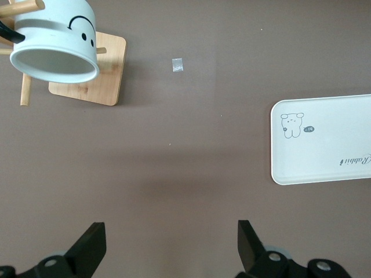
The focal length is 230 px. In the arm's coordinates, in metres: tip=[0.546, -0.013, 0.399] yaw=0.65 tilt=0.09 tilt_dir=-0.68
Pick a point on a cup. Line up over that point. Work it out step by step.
Cup: at (55, 38)
Going straight down, the gripper lands at: (179, 138)
Gap right in the image ~ -0.128 m
Gap up in the image ~ 0.161 m
Image right, in the arm's axes = (cos(yaw), sin(yaw)) = (cos(0.65), sin(0.65)) = (0.796, 0.605)
Image up, in the arm's axes = (-sin(yaw), cos(yaw)) = (-0.605, 0.796)
Move = gap right * image right + gap up * image up = -0.128 * (0.796, 0.605) + 0.161 * (-0.605, 0.796) = (-0.199, 0.051) m
Goal = tip + move = (0.546, -0.013) + (-0.199, 0.051) = (0.347, 0.038) m
Length of the move = sqrt((-0.199)**2 + 0.051**2) = 0.205 m
Lined up before moving (within 0.02 m)? 0.205 >= 0.02, so no
